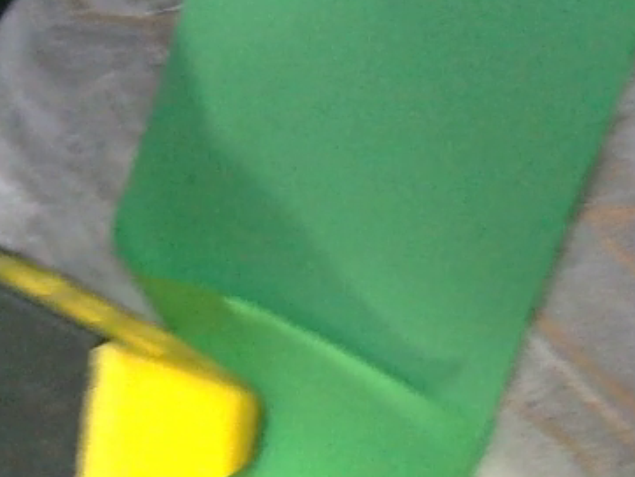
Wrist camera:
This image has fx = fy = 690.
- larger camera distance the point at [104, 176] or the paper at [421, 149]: The point at [104, 176]
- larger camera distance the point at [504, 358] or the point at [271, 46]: The point at [271, 46]
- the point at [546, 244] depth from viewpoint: 11.2 cm
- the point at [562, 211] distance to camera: 11.1 cm
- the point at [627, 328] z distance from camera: 10.3 cm
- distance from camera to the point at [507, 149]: 11.7 cm
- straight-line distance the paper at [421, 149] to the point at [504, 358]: 4.0 cm
